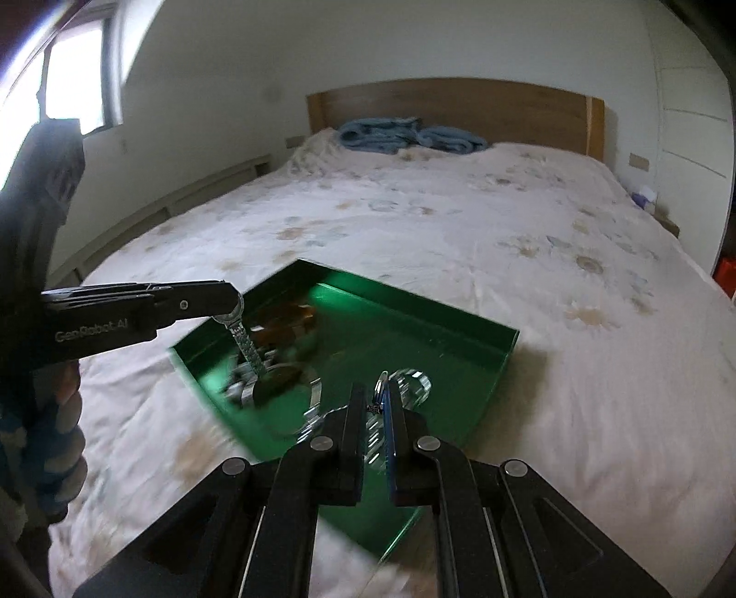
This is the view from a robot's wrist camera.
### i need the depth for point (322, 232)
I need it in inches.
That's 21.1 in.

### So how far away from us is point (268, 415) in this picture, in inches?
Close to 8.8 in.

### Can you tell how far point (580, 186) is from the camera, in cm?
78.1 cm or so.

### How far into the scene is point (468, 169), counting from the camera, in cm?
Approximately 96.7 cm.

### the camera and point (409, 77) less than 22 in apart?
Nope

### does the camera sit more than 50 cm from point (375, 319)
Nope

